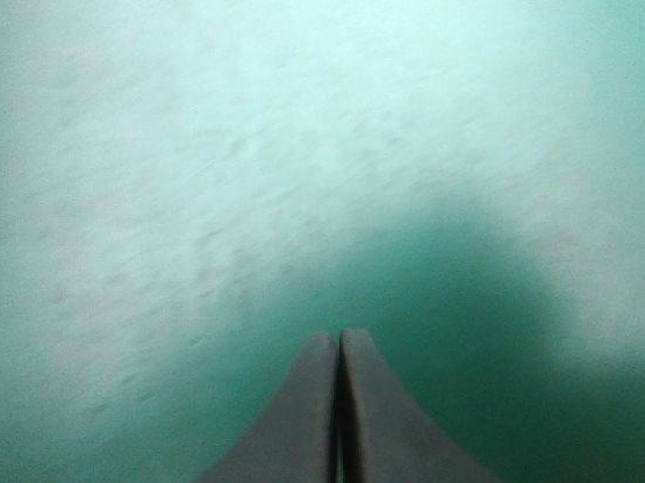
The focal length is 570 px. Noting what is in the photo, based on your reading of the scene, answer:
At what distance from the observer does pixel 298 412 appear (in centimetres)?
8.6

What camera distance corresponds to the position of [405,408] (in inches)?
3.43

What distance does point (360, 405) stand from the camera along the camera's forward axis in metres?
0.088

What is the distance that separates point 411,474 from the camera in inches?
2.73

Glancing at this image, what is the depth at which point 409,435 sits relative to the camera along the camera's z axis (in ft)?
0.259

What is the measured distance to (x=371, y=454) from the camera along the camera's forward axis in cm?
7.5

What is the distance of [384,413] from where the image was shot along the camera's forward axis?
0.278 ft

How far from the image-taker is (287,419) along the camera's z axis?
0.277ft

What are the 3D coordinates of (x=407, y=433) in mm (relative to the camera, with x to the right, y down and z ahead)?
(12, 26, 79)

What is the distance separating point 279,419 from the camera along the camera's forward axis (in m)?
0.085
